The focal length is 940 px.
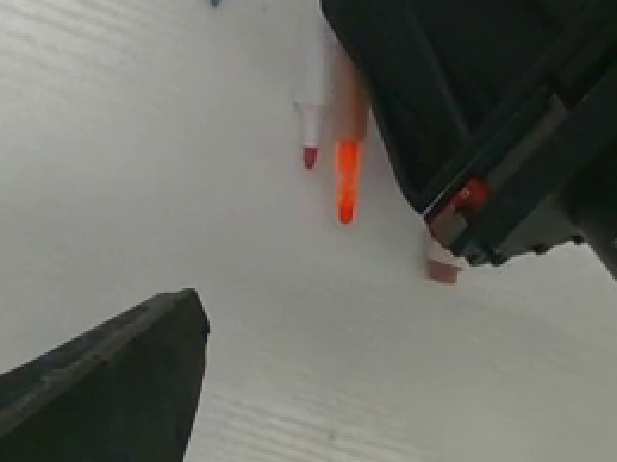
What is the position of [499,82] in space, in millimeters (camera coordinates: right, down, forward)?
(47, -37, 225)

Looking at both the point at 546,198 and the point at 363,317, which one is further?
the point at 363,317

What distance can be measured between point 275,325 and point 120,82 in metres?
0.089

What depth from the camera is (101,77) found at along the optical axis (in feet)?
0.940

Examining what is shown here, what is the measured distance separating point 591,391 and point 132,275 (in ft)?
0.568

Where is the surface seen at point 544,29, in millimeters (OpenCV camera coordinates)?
(55, -47, 213)

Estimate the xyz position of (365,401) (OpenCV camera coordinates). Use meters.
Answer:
(0.020, 0.058, 0.320)

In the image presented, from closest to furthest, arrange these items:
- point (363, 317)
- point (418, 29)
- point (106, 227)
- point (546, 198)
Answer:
1. point (546, 198)
2. point (418, 29)
3. point (106, 227)
4. point (363, 317)

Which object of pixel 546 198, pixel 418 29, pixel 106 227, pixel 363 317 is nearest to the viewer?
pixel 546 198

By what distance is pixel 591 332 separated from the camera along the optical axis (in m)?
0.341

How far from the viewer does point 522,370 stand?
335 mm

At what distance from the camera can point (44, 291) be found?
290mm

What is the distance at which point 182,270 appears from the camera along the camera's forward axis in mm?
300

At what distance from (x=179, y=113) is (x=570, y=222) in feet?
0.428

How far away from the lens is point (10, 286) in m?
0.288

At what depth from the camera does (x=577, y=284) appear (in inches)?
13.25

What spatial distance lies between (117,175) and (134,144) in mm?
10

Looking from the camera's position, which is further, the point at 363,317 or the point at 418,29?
the point at 363,317

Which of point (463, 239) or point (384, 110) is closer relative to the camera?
point (463, 239)

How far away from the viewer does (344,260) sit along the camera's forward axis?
1.026 ft

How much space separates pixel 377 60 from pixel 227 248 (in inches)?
3.27

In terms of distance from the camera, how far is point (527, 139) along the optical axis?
0.206 m

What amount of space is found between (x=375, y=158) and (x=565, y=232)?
0.334ft
